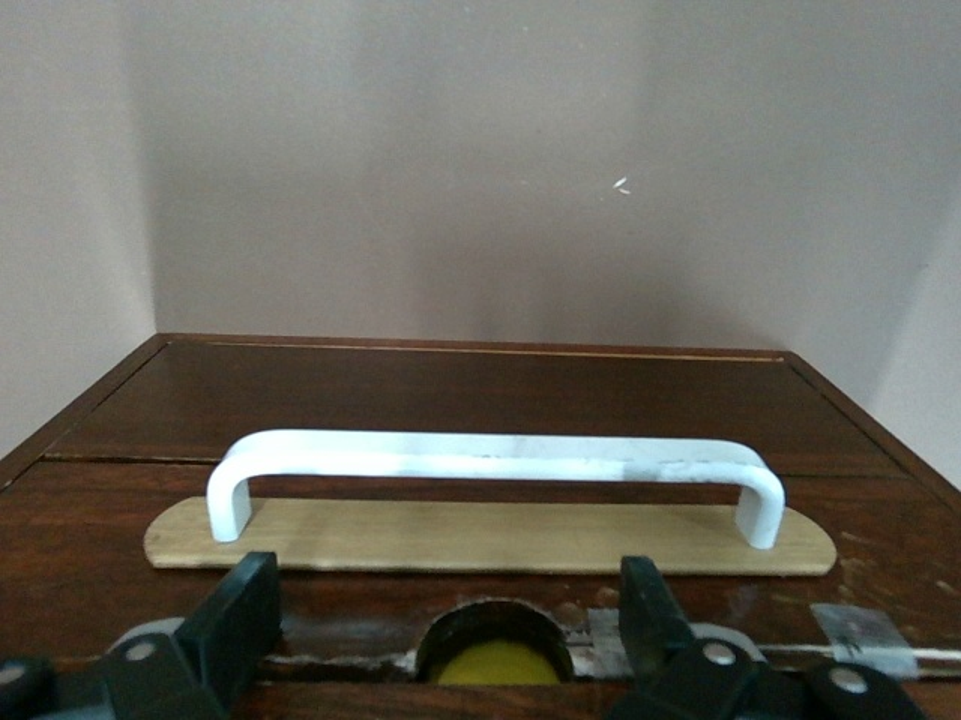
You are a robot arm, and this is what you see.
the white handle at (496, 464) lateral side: Right
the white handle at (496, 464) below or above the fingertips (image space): Above
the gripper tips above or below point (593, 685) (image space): Above
